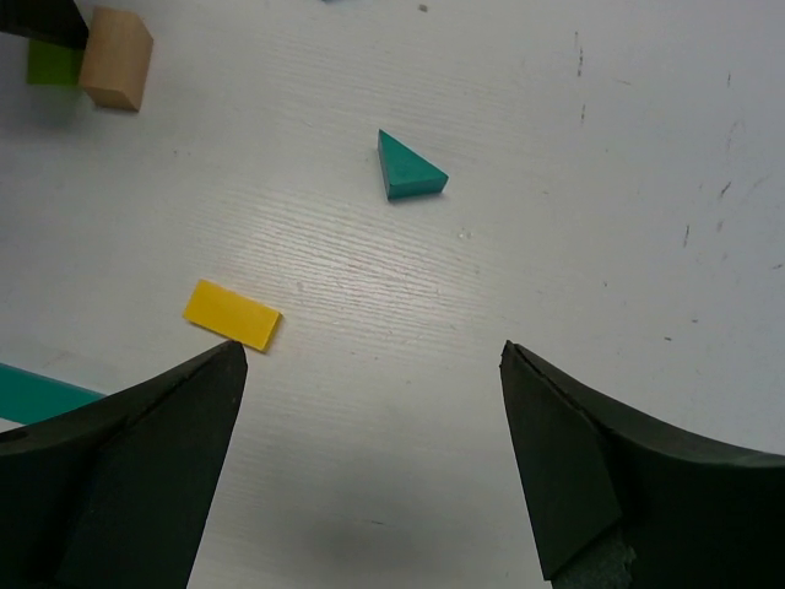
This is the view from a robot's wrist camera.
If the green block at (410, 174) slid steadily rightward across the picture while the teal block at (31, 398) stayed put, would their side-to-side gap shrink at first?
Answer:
No.
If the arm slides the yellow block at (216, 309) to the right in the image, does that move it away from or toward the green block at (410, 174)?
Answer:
Toward.
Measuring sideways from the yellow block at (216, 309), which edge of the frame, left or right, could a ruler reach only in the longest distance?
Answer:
Right.
